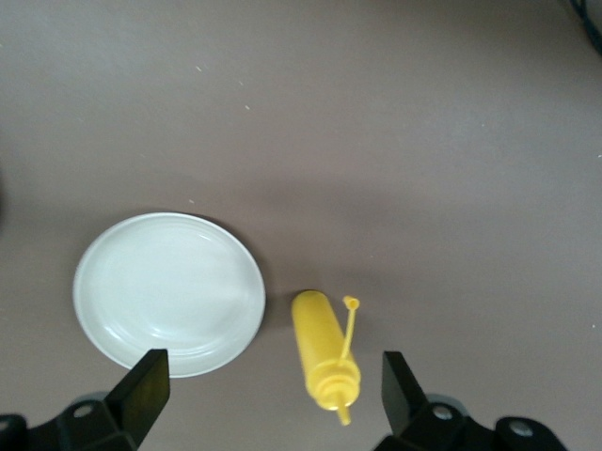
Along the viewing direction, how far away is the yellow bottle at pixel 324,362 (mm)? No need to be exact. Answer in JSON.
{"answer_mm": 319}
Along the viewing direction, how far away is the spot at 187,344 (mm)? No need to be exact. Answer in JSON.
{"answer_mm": 435}
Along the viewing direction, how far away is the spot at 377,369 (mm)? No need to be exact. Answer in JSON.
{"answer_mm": 495}
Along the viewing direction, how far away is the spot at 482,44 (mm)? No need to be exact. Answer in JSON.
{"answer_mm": 395}
